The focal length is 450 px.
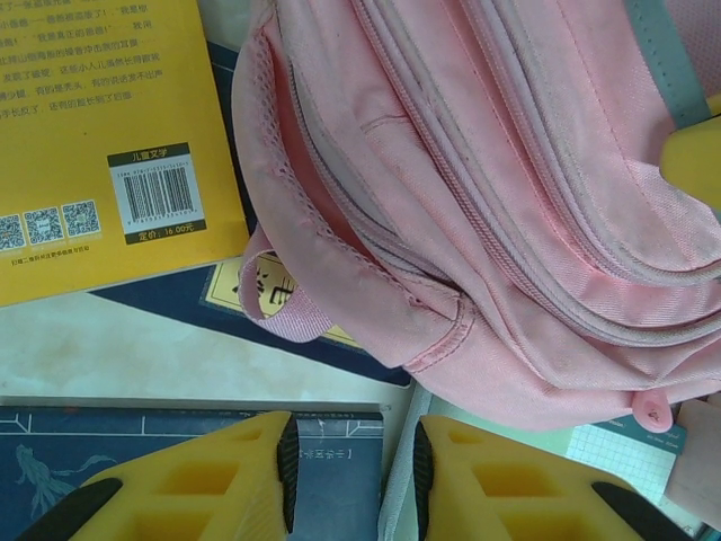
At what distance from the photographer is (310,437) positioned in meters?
0.223

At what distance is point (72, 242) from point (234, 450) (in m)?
0.155

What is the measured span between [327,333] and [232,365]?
52 mm

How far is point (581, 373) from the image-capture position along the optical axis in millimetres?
153

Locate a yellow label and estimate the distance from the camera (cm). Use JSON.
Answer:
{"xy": [224, 296], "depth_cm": 21.1}

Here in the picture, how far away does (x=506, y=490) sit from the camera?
7.3 cm

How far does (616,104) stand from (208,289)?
0.179m

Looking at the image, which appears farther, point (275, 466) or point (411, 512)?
point (411, 512)

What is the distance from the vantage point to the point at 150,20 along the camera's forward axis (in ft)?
0.621

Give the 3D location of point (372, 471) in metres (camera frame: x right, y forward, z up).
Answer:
(0.010, 0.227, -0.101)

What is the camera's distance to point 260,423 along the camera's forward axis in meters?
0.084

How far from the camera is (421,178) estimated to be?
13.8 centimetres

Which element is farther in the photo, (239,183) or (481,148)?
(239,183)

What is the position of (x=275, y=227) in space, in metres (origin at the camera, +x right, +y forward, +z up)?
(-0.025, 0.145, 0.015)

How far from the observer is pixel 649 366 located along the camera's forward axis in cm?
15.9

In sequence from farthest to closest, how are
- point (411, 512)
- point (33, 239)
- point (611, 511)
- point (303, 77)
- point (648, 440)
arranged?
point (648, 440) → point (411, 512) → point (33, 239) → point (303, 77) → point (611, 511)

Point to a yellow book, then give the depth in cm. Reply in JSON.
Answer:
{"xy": [100, 147], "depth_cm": 18.6}

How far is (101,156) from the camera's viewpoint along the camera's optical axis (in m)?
0.186

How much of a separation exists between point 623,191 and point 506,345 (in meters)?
0.064
